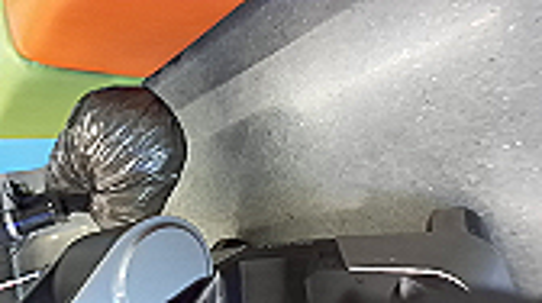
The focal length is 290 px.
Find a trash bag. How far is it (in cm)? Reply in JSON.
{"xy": [120, 153], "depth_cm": 53.4}
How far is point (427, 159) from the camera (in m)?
0.57
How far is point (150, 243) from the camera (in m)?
0.29
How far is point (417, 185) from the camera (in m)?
0.59
